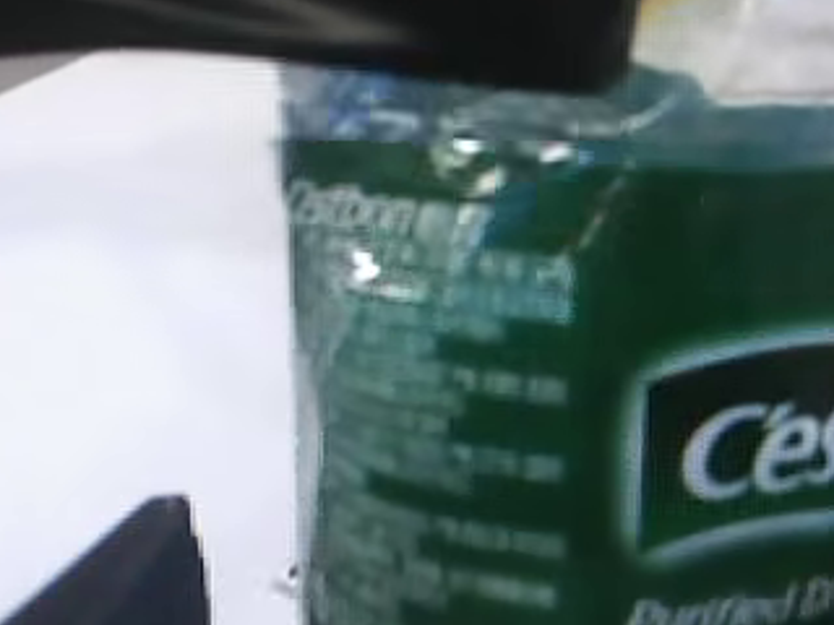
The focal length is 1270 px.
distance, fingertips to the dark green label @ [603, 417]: 26 mm.
